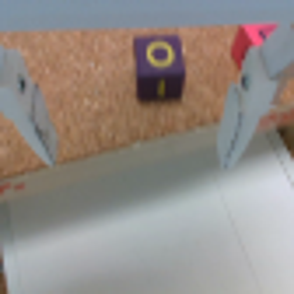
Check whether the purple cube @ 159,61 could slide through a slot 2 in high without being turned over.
Yes
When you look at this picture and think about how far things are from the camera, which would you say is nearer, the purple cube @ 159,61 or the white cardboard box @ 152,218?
The purple cube
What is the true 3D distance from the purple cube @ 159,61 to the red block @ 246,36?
Roughly 2.7 in
